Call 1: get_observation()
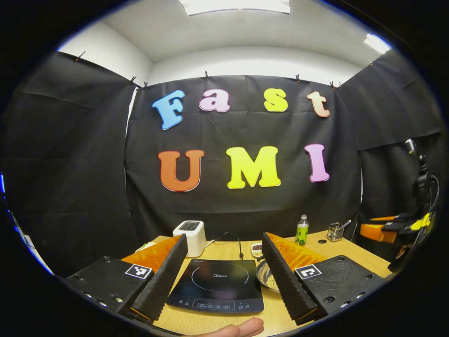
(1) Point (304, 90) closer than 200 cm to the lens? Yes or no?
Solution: yes
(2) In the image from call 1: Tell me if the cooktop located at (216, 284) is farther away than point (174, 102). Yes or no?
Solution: no
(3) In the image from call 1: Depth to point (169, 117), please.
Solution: In camera coordinates, point (169, 117) has a depth of 98.8 cm.
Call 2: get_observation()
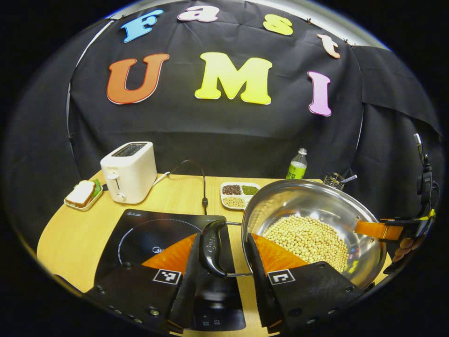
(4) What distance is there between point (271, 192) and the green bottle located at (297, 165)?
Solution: Taking depth into account, point (271, 192) and the green bottle located at (297, 165) are 27.3 cm apart.
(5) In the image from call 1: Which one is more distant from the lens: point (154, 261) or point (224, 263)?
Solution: Seen from the camera, of point (154, 261) and point (224, 263) the further one is point (224, 263).
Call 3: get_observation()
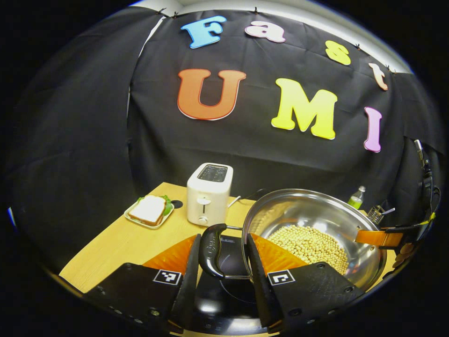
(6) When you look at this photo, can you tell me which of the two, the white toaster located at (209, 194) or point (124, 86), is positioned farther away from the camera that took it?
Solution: Between the white toaster located at (209, 194) and point (124, 86), the one lying at greater depth is point (124, 86).
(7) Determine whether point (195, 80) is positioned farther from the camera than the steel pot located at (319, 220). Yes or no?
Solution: yes
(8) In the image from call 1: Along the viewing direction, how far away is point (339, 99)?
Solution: The range from the camera to point (339, 99) is 88.9 cm.
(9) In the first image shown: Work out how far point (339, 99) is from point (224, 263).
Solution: distance from point (339, 99) to point (224, 263) is roughly 157.8 cm
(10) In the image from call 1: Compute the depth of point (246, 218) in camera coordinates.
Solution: The depth of point (246, 218) is 85.8 cm.
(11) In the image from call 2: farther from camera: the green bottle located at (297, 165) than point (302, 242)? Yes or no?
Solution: yes
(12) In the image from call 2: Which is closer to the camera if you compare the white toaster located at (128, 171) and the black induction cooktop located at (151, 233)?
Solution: Out of the white toaster located at (128, 171) and the black induction cooktop located at (151, 233), closest to the camera is the black induction cooktop.
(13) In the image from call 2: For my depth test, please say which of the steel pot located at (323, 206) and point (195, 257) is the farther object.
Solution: Of the steel pot located at (323, 206) and point (195, 257), the one farther from the camera is the steel pot located at (323, 206).
